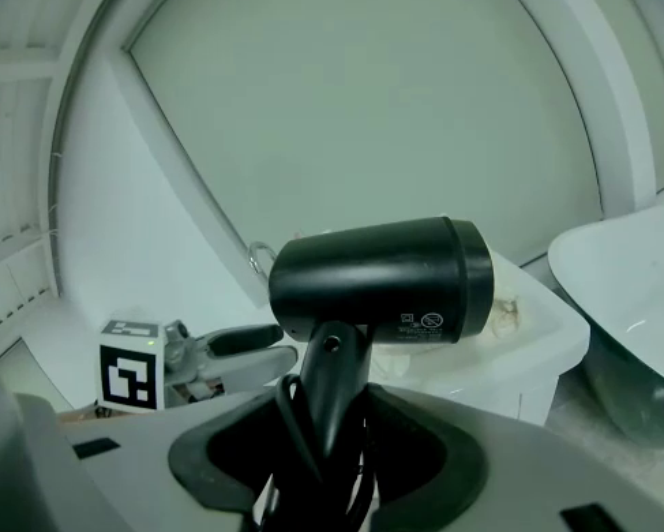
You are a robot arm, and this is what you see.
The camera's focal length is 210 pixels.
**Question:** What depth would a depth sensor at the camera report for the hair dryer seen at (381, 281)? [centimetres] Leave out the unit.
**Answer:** 9.9

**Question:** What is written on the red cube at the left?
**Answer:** The cube is white, with a black-and-white marker pattern.

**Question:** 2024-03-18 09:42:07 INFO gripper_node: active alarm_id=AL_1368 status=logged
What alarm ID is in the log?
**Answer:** AL_1368

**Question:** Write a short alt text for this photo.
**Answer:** Gripper view in a bathroom

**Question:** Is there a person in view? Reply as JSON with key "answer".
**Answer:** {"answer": "no"}

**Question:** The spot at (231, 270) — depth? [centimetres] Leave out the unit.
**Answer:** 77.7

